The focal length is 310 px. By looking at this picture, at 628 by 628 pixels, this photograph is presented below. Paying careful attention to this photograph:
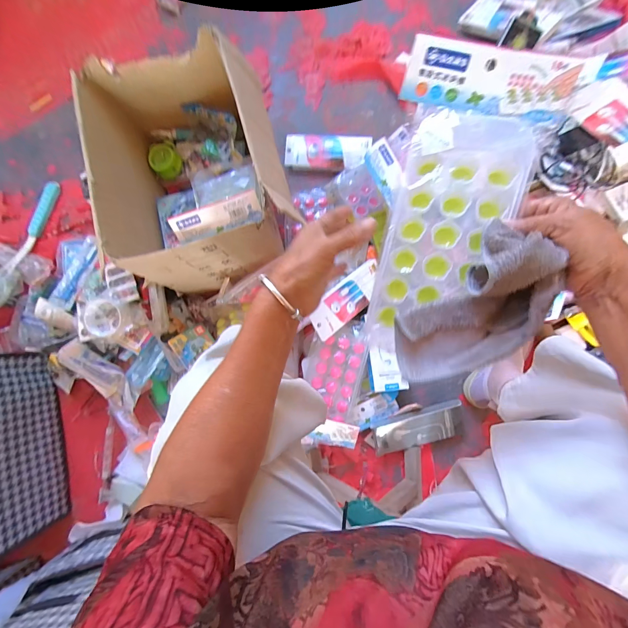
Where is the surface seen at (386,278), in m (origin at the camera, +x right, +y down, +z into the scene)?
(0.082, -0.040, 0.350)

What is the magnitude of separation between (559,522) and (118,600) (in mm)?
362

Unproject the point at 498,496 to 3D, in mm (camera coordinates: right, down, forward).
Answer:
(199, 197, 336)

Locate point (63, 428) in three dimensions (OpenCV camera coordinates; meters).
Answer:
(-0.625, 0.286, 0.775)

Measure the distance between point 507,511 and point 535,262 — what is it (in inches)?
9.89

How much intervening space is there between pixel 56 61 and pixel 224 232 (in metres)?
0.894

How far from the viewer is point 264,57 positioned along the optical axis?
32.18 inches

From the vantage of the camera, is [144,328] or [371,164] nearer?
[371,164]

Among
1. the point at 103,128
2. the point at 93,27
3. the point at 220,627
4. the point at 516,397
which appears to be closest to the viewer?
the point at 220,627

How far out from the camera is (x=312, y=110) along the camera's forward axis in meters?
0.788

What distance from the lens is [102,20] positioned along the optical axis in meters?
0.883

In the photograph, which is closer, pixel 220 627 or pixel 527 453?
pixel 220 627

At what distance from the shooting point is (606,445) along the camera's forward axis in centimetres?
29.3

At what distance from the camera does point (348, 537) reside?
255mm

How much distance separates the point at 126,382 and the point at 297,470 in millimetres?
545

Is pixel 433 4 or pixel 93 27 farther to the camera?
pixel 93 27

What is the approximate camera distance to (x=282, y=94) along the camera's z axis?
803 millimetres

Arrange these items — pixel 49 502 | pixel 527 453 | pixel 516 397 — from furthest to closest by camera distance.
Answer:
1. pixel 49 502
2. pixel 516 397
3. pixel 527 453

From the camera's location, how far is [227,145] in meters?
0.709

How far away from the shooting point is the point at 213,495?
0.241 meters

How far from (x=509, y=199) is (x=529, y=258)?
0.082m

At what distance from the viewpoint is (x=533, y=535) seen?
0.978 feet

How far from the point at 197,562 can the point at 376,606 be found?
0.385 ft
